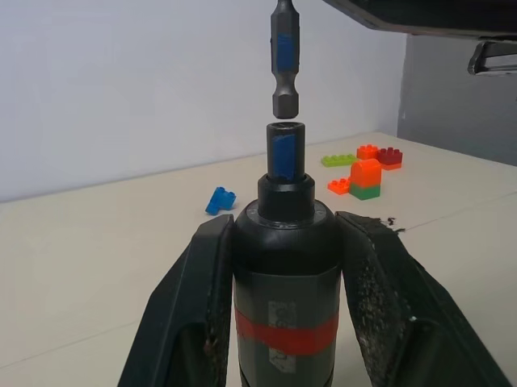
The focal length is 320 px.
Input: Rebuilding this photo as paper cutout layers, should the screwdriver seen at (284, 18) be placed behind the small orange brick seen at (340, 187)?
Output: no
Input: Would turning the camera left reduce the error in centring the square orange four-stud toy brick seen at (367, 172)?
Output: no
Input: Coming at the square orange four-stud toy brick seen at (367, 172) from the side opposite the screwdriver seen at (284, 18): is that the right or left in the camera image?
Output: right
Input: To push the small orange brick seen at (340, 187) off the farther of the photo's left and right edges, which side of it do I poke, right or left?
Output: right
